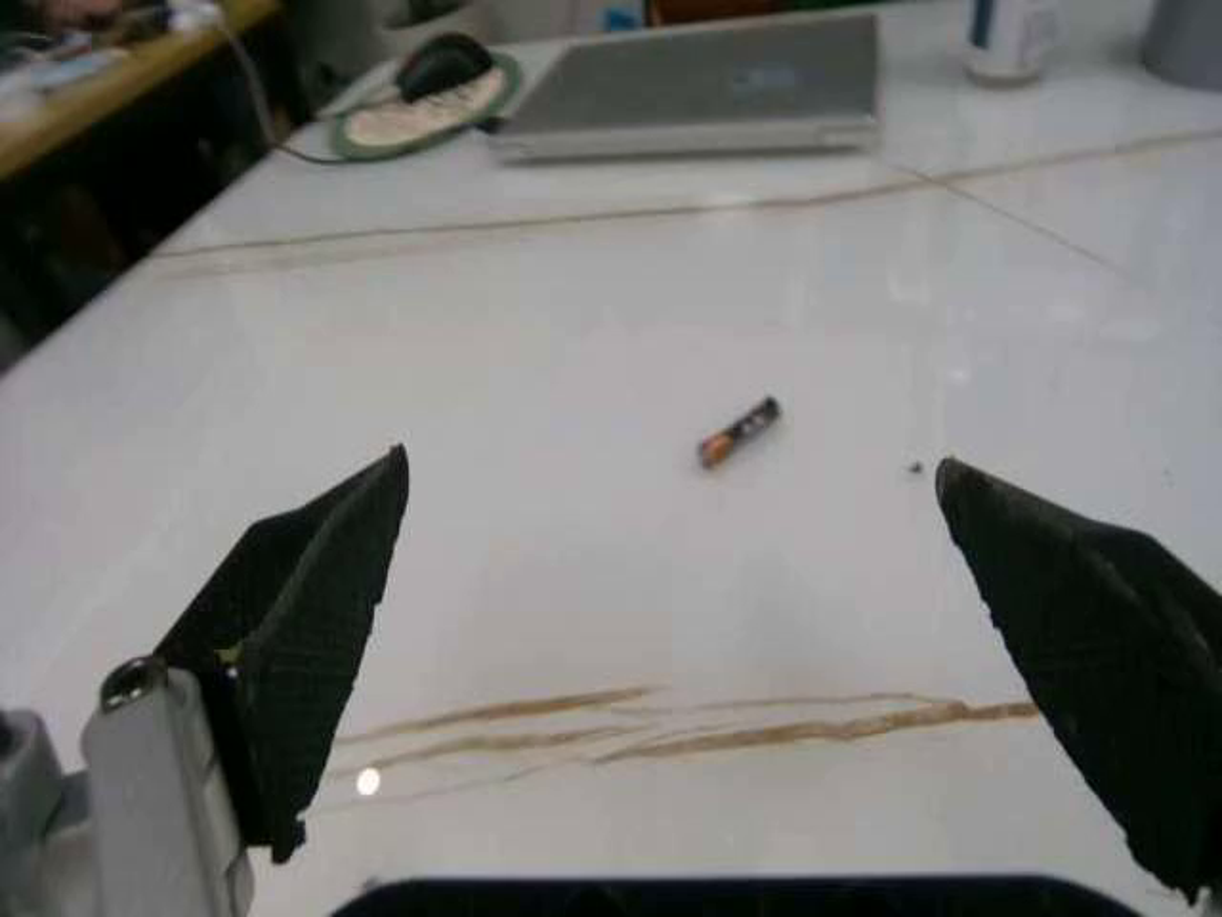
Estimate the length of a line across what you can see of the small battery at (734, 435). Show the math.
Real span: about 4.3 cm
Endpoints: (699, 460), (780, 405)
Span in the image = sqrt((780 - 699)^2 + (460 - 405)^2) = 98 px
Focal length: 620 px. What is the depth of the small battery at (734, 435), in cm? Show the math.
Distance = focal length * real span / span in the image = 620 * 4.3 / 98 = 27.2 cm
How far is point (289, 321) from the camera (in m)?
0.437
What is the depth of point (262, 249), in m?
0.521
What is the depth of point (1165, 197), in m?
0.335
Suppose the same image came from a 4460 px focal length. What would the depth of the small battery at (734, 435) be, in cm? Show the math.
Distance = focal length * real span / span in the image = 4460 * 4.3 / 98 = 195.7 cm
